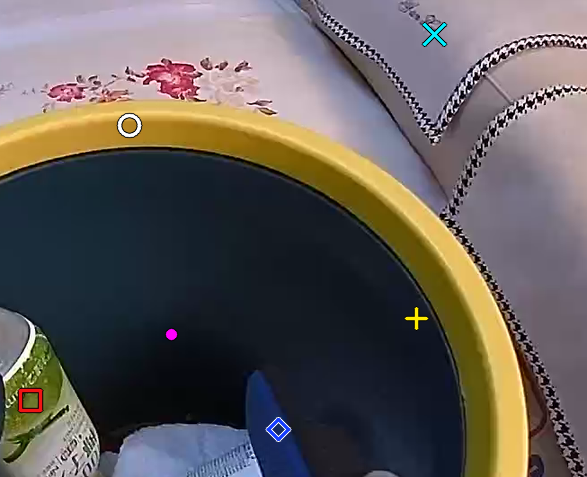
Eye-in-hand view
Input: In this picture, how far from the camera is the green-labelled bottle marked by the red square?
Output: In camera coordinates, the green-labelled bottle marked by the red square has a depth of 0.184 m.
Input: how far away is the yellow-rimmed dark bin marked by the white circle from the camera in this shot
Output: Along the camera's viewing axis, the yellow-rimmed dark bin marked by the white circle is 0.197 m out.
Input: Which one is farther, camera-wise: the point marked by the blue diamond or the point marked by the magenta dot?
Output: For the point marked by the blue diamond versus the point marked by the magenta dot, the deeper object is the point marked by the magenta dot.
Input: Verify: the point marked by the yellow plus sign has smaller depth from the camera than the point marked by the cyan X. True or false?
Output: true
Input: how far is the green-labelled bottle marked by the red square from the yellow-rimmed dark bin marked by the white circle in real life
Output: The distance separating the yellow-rimmed dark bin marked by the white circle and the green-labelled bottle marked by the red square is roughly 0.111 m.
